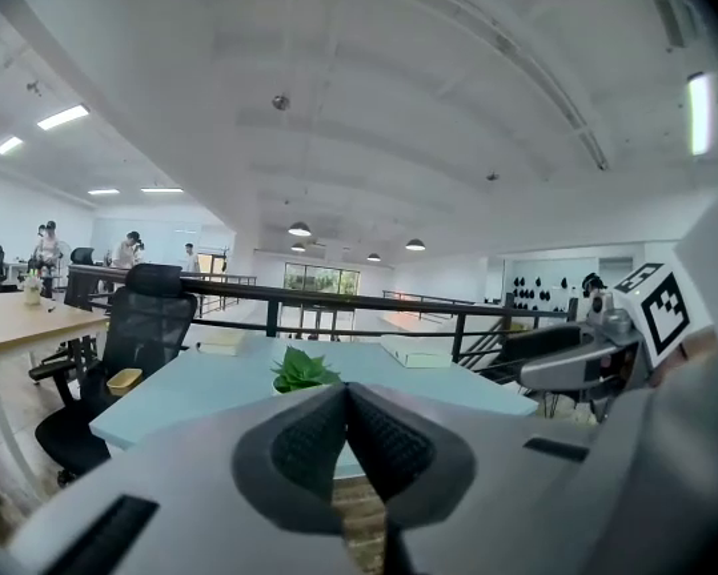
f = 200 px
Operator: Identify the one closer to the camera: the point at [287, 145] or the plant @ [305, 372].
Robot: plant @ [305, 372]
Operator: Say whether the point at [300, 119] is located less than 6 m from the camera that shot this. Answer yes or no.
Robot: yes
Operator: Please report the distance between the lens and the point at [304, 224]. Answer in m.
Robot: 4.24
Operator: Of the two, the point at [208, 289] and the point at [380, 194], which one is farther back?
Robot: point at [380, 194]
Operator: Report the depth value at the point at [240, 161]. Answer in m.
Robot: 3.35
